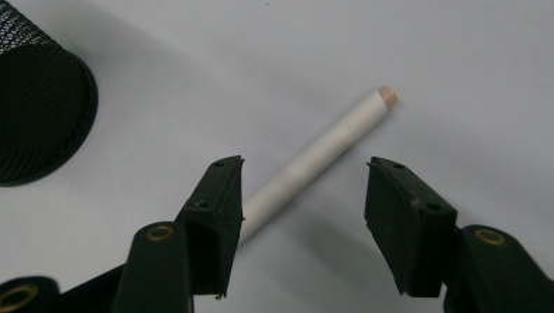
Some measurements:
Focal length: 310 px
### Now find how far the marker at (315, 157) is from the spot at (275, 21).
8.4 centimetres.

### If you measured from the camera, would the spot at (171, 7) or the spot at (133, 226) be closer?
The spot at (133, 226).

### How far does the marker at (315, 157) lie from the point of view of this shot?
14.0 centimetres.

### Out of the spot at (162, 82) and the spot at (330, 196), which one is the farther away?
The spot at (162, 82).

### depth from camera for the spot at (440, 40)
15.9 centimetres.

### Quick one: depth of the spot at (275, 21)?
17.1 centimetres.

### what depth is the spot at (430, 28) at
16.1 centimetres.

